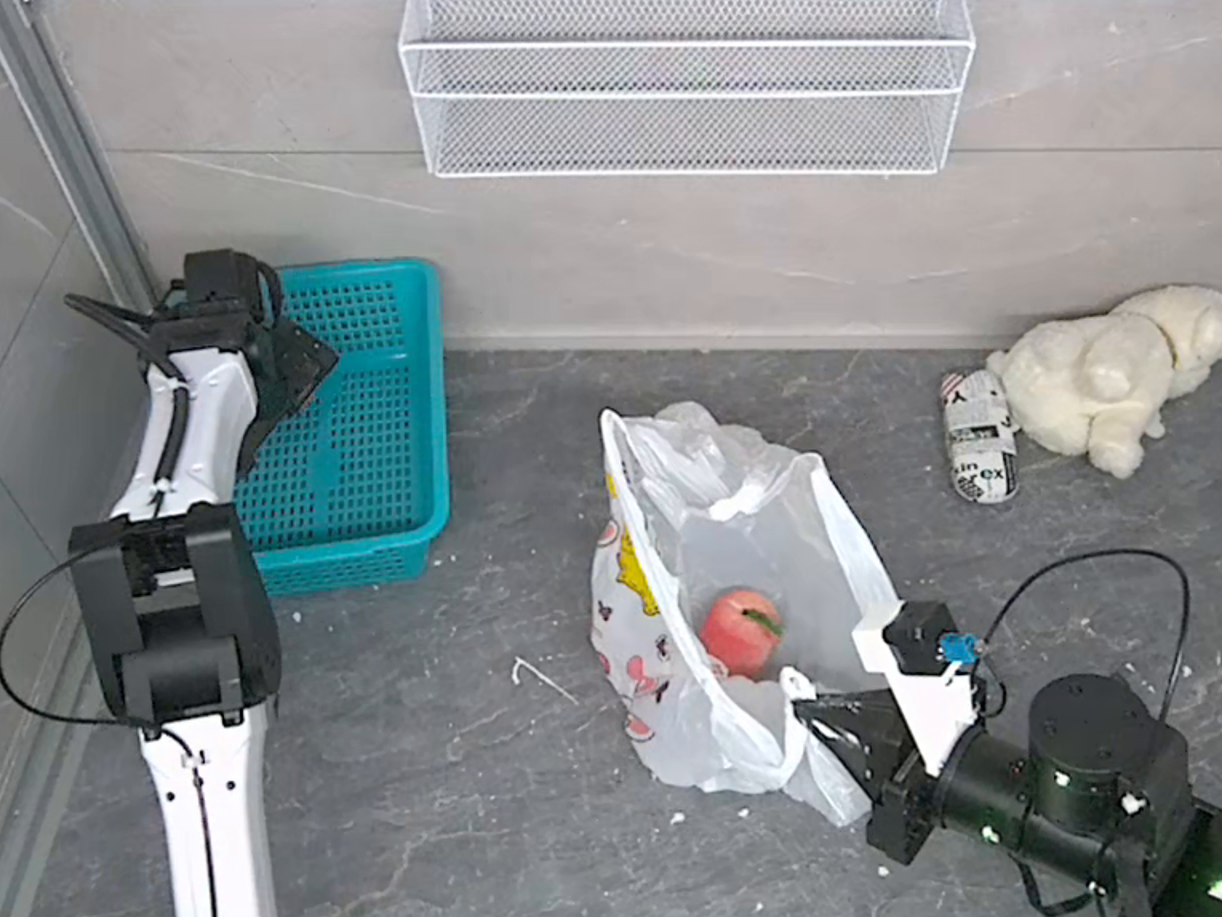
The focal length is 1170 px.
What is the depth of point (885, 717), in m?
0.64
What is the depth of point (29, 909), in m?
0.88
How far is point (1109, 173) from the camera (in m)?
1.10
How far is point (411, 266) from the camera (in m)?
1.17
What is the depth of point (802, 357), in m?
1.23
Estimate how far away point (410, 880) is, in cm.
88.4
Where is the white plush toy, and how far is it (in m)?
(1088, 386), 1.060 m
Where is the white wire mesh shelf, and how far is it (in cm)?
(830, 39), 93.8 cm
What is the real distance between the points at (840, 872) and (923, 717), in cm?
30.7
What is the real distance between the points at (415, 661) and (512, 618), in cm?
9.1
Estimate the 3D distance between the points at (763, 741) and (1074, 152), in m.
0.66
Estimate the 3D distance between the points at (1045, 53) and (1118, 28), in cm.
6.2
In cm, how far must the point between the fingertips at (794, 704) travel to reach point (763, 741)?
4.4
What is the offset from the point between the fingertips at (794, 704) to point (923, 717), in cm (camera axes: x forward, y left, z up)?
-9.0, -6.0, 1.3
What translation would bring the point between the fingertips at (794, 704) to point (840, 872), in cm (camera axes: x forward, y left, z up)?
16.2, -5.4, -16.3
